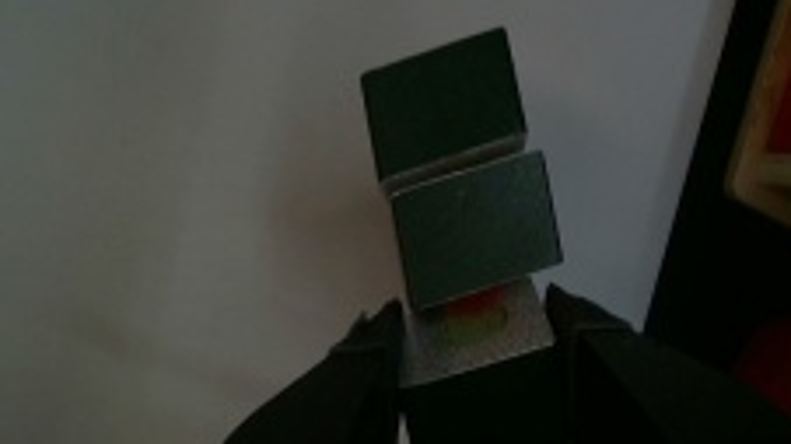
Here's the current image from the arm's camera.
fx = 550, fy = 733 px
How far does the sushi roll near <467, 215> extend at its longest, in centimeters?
3.2 centimeters.
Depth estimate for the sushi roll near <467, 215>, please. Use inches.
4.5 inches.
